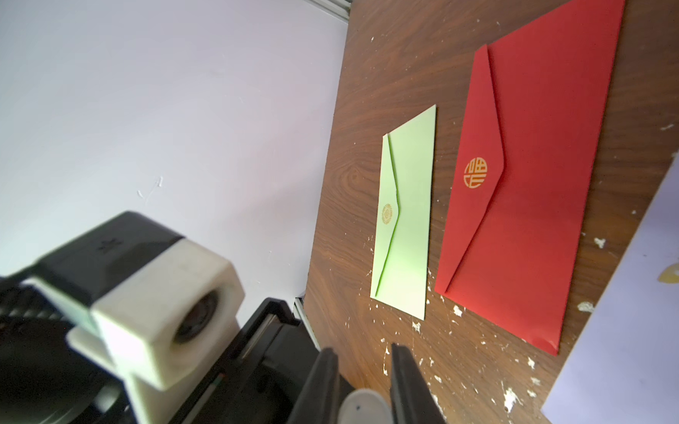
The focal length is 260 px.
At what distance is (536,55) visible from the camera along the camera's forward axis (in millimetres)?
197

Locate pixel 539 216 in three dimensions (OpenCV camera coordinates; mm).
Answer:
(150, 4, 180)

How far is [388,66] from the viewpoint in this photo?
1.451 ft

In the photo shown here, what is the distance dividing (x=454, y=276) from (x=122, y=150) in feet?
2.235

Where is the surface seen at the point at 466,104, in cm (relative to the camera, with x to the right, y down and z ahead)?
(13.2, -10.3, 25.7)

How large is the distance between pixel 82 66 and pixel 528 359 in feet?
2.671

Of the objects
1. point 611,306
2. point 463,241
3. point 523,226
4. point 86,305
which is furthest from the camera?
point 463,241

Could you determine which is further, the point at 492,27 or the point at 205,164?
the point at 205,164

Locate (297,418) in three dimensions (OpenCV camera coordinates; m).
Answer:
(-0.010, 0.048, 0.063)

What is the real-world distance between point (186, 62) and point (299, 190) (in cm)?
36.2

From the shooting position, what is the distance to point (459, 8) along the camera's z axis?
29.2 cm

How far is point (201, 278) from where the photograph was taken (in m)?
0.083

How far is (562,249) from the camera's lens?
0.163 m

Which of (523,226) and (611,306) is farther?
(523,226)

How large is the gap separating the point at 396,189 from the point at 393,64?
20.8 cm

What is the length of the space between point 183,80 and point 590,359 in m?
0.754

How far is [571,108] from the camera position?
170 millimetres

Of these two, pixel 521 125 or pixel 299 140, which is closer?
pixel 521 125

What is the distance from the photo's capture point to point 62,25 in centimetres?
51.3

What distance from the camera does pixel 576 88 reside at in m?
0.169

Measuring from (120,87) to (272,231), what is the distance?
419 millimetres

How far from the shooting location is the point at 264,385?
12.3 cm

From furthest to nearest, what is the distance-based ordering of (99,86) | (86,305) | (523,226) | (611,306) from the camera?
(99,86), (523,226), (611,306), (86,305)
